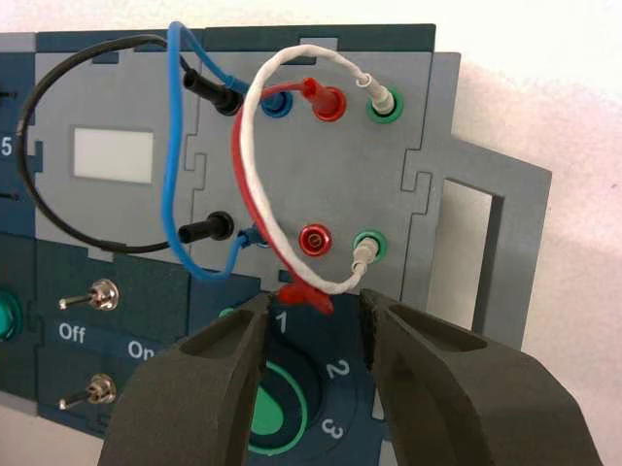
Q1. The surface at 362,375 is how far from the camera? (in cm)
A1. 18.0

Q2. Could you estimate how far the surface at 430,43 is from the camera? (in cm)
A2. 15.9

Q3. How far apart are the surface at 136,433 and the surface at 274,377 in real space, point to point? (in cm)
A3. 10.7

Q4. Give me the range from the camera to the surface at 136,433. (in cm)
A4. 6.8

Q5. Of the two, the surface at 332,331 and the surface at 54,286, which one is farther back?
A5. surface at 54,286

